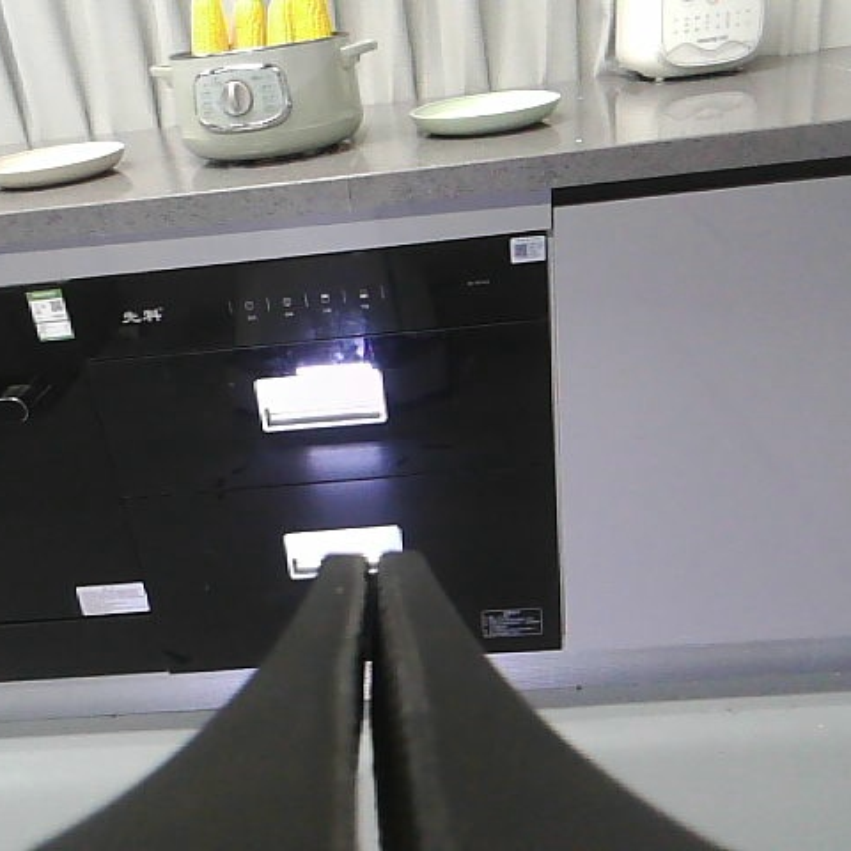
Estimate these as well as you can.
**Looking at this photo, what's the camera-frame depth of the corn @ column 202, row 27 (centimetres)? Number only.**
116.1

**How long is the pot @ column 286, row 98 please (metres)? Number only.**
0.233

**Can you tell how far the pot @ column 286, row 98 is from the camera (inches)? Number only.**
41.8

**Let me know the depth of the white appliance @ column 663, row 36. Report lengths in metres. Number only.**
1.293

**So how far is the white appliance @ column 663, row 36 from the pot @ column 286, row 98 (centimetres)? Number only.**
60.3

